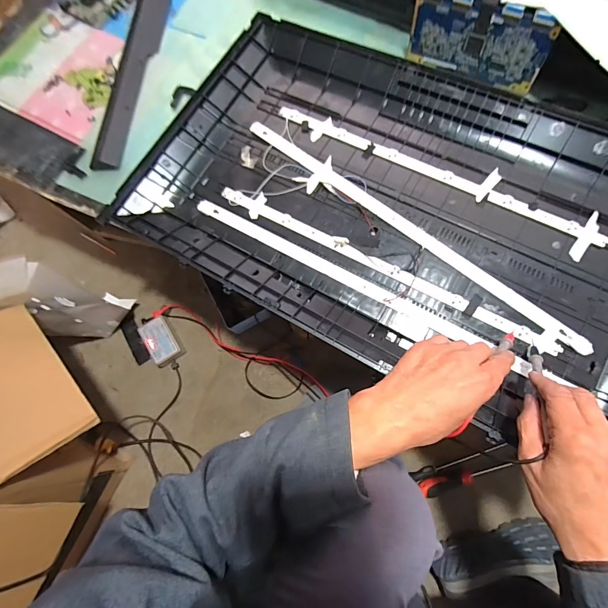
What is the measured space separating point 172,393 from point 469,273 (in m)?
0.621

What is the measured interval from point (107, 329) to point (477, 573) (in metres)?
0.814

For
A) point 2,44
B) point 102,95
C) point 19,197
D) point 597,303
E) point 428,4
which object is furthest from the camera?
point 19,197

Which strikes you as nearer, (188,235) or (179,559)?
(179,559)

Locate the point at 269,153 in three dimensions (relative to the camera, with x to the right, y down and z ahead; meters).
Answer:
(-0.050, -0.229, 0.533)

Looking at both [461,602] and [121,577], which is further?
[461,602]

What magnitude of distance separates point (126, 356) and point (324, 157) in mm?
595

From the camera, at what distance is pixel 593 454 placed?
0.840 ft

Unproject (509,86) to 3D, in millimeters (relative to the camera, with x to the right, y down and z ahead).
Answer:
(314, -331, 506)

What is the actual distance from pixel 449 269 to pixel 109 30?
731 mm

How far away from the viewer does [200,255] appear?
480mm

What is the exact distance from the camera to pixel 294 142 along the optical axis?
1.745ft

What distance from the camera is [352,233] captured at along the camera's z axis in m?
0.478

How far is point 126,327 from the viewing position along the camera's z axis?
80.5 cm

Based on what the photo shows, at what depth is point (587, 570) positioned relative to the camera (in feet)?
0.832

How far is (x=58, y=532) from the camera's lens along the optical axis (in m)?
0.562

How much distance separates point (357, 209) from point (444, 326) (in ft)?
0.654

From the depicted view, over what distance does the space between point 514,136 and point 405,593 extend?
21.03 inches

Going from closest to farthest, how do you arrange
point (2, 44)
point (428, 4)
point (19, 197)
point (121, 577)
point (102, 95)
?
point (121, 577), point (428, 4), point (102, 95), point (2, 44), point (19, 197)

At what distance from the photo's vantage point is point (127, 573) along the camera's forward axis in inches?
9.17

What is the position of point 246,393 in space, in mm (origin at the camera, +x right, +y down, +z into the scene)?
(-117, 188, 741)

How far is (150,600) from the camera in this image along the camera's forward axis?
0.226m

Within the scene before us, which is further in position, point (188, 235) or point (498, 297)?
point (188, 235)
